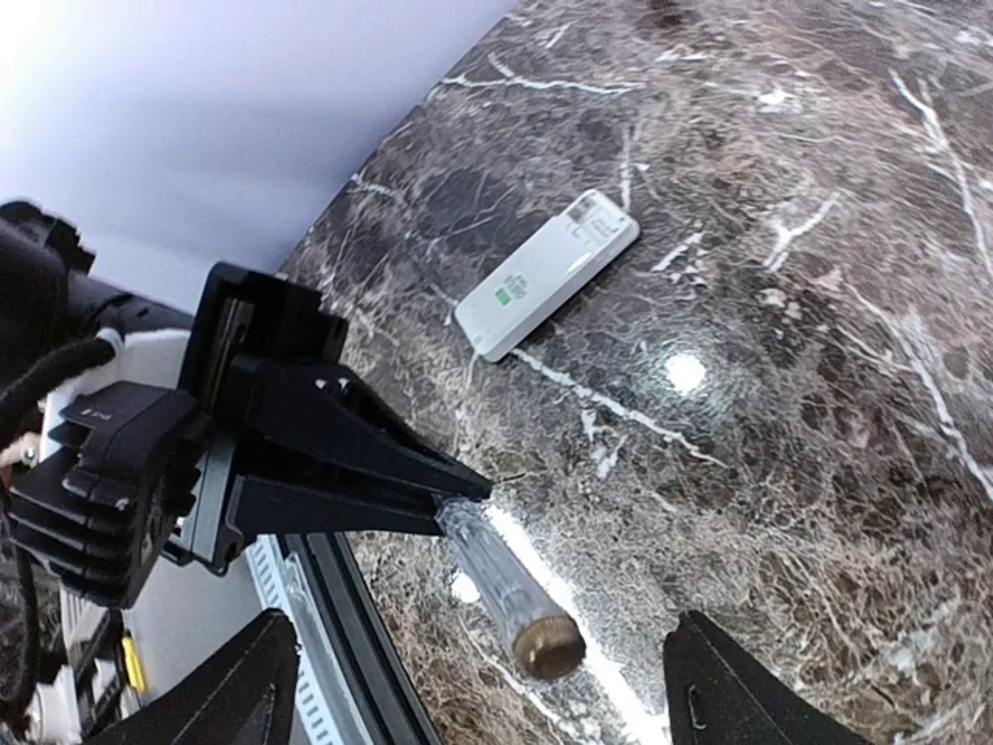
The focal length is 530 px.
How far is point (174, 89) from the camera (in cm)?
47.0
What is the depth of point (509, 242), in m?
0.404
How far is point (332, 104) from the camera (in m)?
0.566
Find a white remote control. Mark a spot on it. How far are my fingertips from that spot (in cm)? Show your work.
Where the fingertips would meet: at (483, 643), depth ≈ 9.4 cm
White remote control: at (581, 239), depth ≈ 34.3 cm
Forward = object depth - fingertip depth = 34.3 - 9.4 = 24.9 cm
Right of the fingertips ≈ 6.6 cm
Down from the fingertips ≈ -14.1 cm
Total distance = √(forward² + right² + down²) = √(24.9² + 6.6² + (-14.1)²) = 29.4 cm
